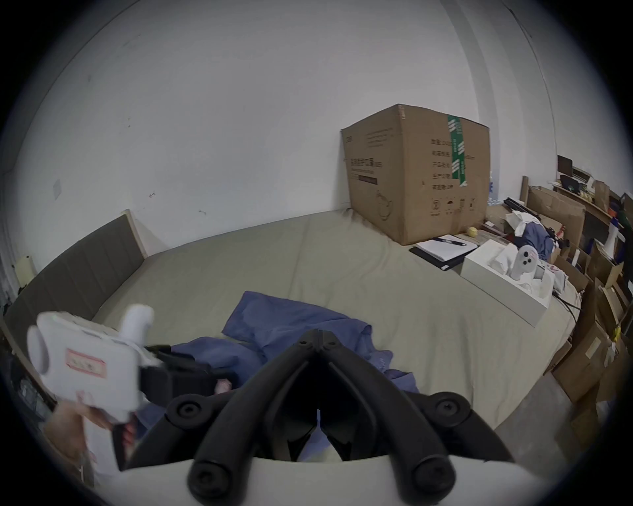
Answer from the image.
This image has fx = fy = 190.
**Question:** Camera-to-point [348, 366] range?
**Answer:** around 0.070 m

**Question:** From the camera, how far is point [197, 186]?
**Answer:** around 0.948 m

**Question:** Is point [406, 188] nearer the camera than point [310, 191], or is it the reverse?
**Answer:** point [406, 188]

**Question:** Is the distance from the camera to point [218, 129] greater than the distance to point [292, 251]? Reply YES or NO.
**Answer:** YES

